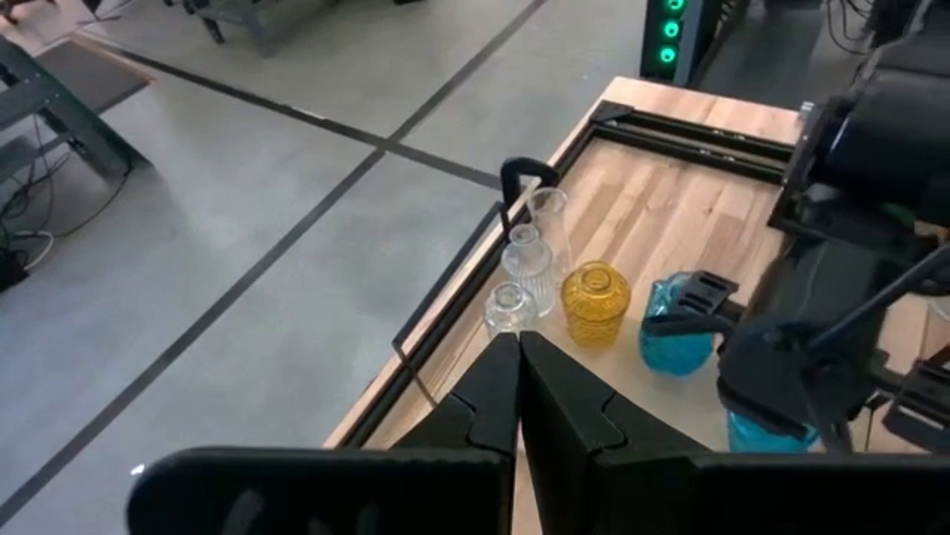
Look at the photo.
the amber vase located at <595, 302> span across: 68 mm
